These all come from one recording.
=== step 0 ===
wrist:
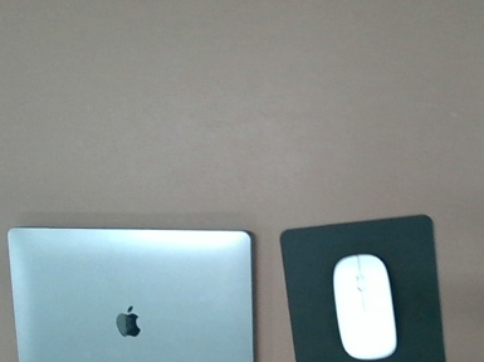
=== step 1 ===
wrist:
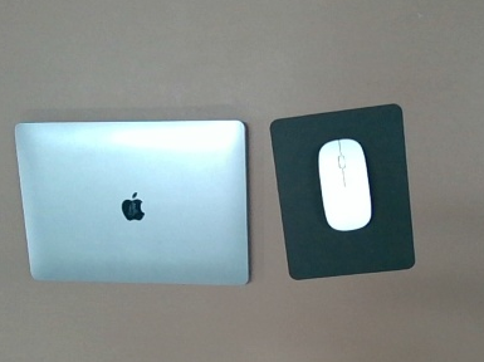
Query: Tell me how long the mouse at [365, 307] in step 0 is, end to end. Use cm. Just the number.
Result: 11.3
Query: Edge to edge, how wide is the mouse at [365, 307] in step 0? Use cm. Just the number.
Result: 6.1
